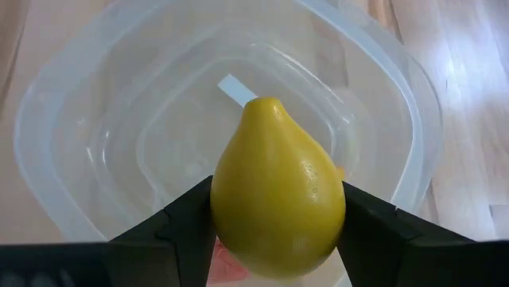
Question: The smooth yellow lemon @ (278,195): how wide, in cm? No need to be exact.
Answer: 5

